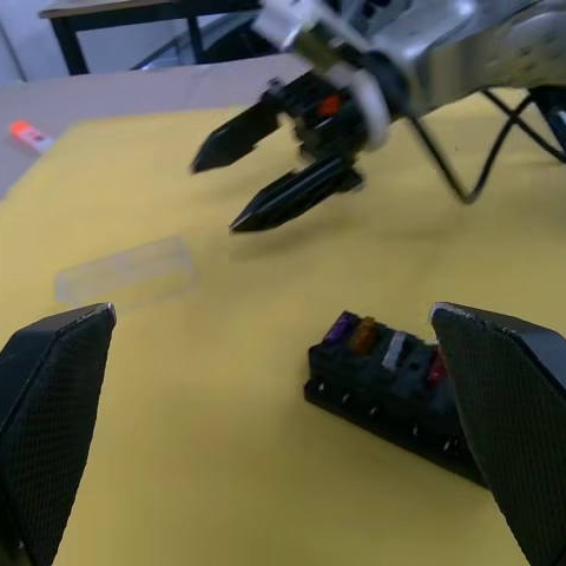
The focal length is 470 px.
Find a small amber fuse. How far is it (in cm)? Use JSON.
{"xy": [363, 341], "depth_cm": 21.7}
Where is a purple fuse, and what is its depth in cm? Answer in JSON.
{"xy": [342, 323], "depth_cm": 23.3}
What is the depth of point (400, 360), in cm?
21.1
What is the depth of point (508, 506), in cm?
7.4
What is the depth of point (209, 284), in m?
0.31
